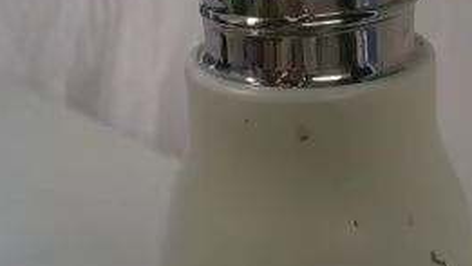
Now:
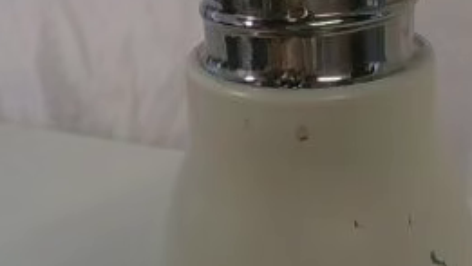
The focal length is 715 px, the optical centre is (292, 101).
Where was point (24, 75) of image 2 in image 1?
[146, 89]
